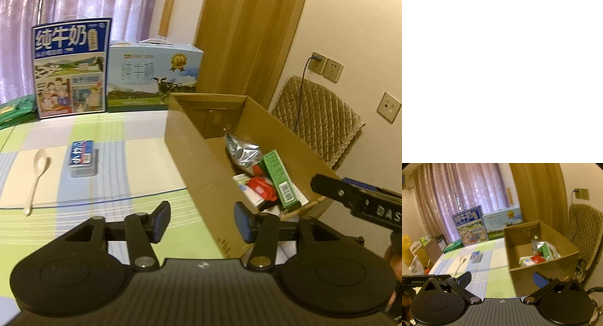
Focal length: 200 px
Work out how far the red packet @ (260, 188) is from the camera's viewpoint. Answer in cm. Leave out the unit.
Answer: 33.5
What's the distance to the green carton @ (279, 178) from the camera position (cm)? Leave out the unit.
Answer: 34.3
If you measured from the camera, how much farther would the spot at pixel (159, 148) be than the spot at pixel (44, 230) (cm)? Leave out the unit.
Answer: 22.2
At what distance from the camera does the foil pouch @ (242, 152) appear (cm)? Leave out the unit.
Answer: 43.1
